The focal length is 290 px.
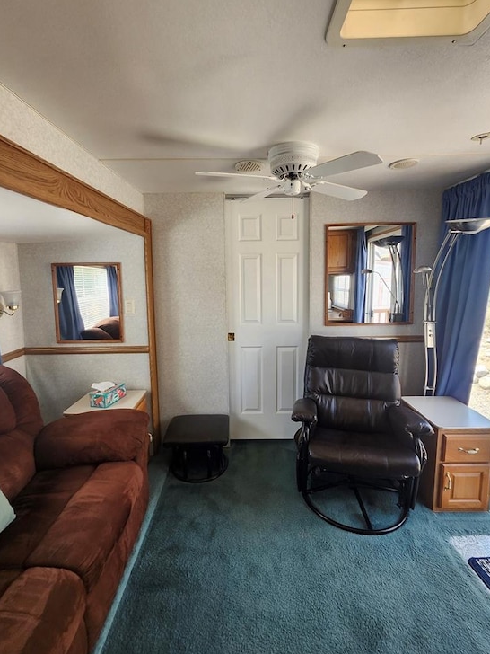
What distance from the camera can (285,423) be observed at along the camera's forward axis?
289 cm

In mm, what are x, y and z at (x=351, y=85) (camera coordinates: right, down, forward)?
(412, -941, 1051)

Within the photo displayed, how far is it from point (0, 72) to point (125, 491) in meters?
1.91

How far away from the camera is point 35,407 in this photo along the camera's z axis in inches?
75.6

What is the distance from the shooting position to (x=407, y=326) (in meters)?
2.70

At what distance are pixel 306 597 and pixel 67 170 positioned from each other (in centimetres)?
246

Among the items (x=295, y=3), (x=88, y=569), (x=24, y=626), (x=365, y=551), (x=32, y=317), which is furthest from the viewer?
(x=32, y=317)

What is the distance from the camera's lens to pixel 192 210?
8.13 ft

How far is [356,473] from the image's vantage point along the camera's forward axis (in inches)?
74.7

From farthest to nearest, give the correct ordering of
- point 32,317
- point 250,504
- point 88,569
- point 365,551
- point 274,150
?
point 32,317, point 250,504, point 365,551, point 274,150, point 88,569

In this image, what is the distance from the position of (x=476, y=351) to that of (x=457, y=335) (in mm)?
166

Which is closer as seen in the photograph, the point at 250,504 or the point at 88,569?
the point at 88,569

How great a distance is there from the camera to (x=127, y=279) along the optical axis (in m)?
2.50

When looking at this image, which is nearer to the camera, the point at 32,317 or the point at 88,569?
the point at 88,569

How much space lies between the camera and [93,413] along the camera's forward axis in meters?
2.00

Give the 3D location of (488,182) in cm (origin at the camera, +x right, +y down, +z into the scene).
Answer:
(171, -102, 196)

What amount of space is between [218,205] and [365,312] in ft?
5.47

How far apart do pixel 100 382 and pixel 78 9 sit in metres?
2.45

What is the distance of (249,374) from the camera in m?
2.82

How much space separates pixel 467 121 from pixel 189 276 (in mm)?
2088

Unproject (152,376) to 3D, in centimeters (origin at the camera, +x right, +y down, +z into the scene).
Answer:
(-84, 43, 262)

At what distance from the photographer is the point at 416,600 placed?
152 centimetres

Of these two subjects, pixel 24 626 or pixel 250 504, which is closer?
pixel 24 626
